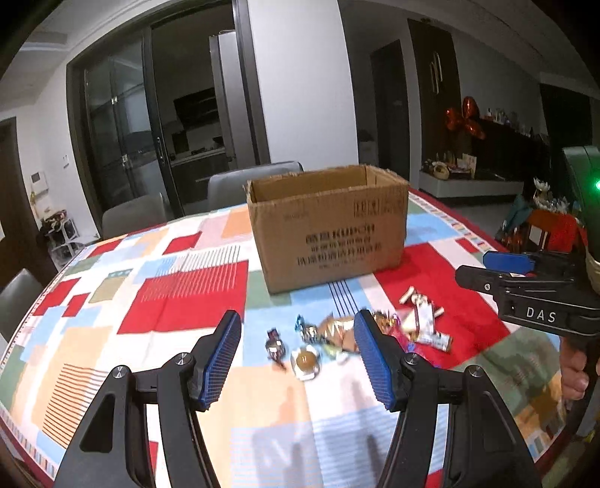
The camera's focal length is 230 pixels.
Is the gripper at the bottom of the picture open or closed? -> It is open.
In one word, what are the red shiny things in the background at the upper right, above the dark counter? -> Balloons
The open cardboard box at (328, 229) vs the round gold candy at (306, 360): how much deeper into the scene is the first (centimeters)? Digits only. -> 6.9
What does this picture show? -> An open gripper faces a table with a colourful patchwork cloth, where a pile of wrapped sweets lies in front of a cardboard box, with another gripper held at the right and a home interior behind.
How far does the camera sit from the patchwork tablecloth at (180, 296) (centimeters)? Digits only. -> 38.7
